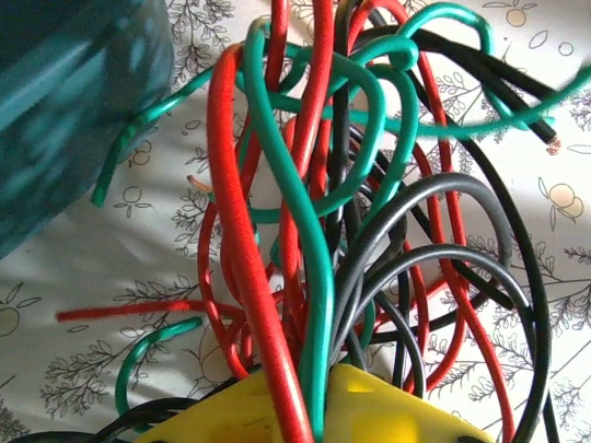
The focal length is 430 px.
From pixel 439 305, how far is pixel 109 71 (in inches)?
4.47

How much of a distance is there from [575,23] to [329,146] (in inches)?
5.65

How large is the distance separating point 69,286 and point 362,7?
113 mm

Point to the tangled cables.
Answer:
(389, 256)

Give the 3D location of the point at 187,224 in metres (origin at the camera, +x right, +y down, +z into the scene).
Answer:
(-0.034, 0.001, 0.136)

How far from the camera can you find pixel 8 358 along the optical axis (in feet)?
0.403

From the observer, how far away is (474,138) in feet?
0.496

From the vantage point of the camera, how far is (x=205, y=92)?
0.149 m

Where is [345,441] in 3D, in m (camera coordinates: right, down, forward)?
(0.007, 0.033, 0.062)

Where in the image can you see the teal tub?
(39,103)

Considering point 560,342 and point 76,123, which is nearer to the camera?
point 76,123

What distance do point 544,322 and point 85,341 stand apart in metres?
0.125

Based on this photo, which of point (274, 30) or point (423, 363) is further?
point (423, 363)

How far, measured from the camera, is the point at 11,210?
109mm

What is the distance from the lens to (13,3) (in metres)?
0.150

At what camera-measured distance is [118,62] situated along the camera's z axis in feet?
0.328

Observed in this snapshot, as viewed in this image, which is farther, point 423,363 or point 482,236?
point 482,236

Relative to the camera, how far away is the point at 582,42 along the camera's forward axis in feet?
0.543

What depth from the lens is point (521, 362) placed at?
0.132 metres
